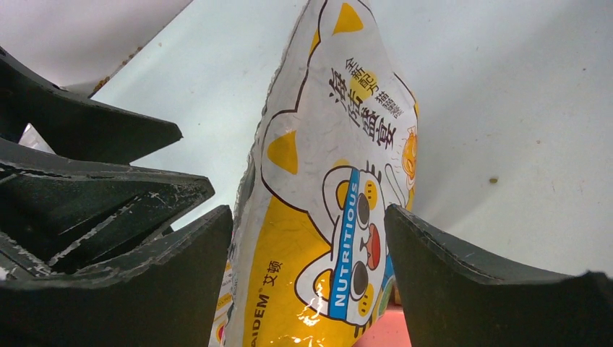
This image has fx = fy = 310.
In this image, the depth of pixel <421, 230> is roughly 0.106 m.
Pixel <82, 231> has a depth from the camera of 0.146 m.
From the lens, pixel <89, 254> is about 0.148 m away.
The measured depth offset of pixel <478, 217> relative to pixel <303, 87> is 0.208 m.
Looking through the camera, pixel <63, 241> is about 0.143 m away.
